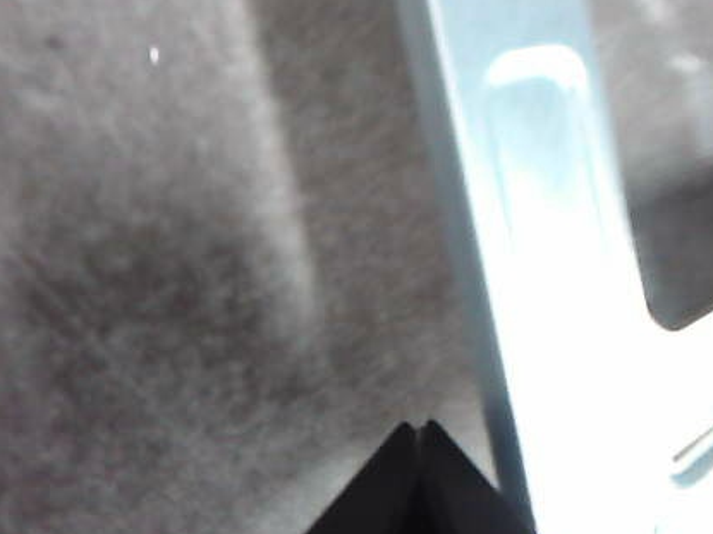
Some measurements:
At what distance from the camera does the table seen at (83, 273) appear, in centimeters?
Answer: approximately 10.8 centimeters
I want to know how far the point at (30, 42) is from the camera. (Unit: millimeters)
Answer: approximately 105 millimeters
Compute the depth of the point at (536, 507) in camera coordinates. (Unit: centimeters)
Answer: approximately 9.7 centimeters
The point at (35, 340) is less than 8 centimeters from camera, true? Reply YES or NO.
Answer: NO
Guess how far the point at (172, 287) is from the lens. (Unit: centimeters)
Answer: approximately 11.5 centimeters
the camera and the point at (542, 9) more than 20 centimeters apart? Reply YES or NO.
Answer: NO
